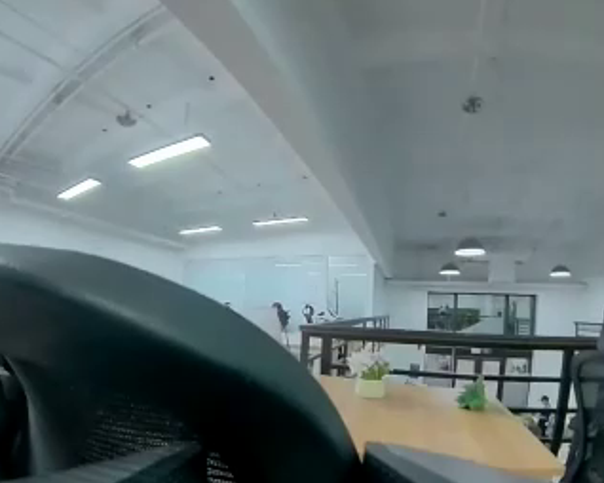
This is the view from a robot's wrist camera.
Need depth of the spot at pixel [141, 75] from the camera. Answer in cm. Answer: Depth: 256.9 centimetres.
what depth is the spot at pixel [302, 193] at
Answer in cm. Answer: Looks like 560.8 centimetres.
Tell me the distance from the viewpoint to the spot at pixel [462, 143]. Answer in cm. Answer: It's roughly 337.6 centimetres from the lens.
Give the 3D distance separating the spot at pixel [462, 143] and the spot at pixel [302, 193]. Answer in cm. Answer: I'd say 299.9 centimetres.
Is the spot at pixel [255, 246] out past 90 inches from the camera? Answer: yep
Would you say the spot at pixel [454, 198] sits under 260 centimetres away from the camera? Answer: nope
